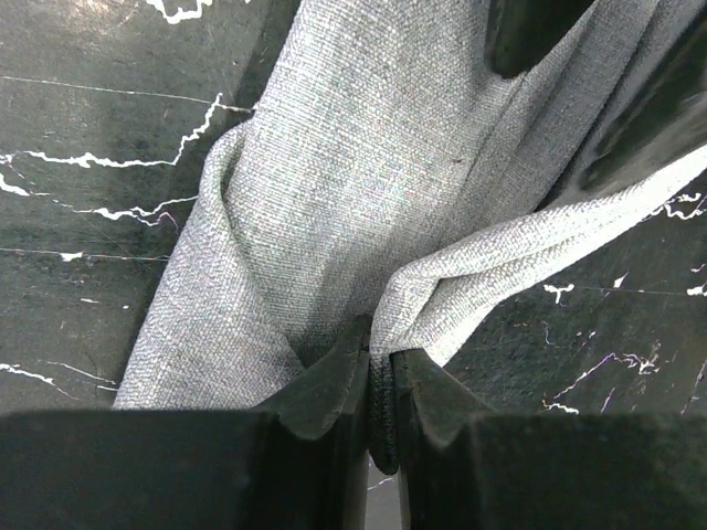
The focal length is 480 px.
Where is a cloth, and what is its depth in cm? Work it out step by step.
Pixel: (375, 187)
Edges: (277, 63), (502, 299)
Size in the image = √((502 - 277)² + (299 - 63)²) = 326 px
Physical size ≈ 8.0 cm
Depth = focal length · physical size / size in the image = 480 · 8.0 / 326 = 11.8 cm
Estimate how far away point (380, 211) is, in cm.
13.4
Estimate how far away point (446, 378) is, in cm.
9.6
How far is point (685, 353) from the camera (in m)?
0.25
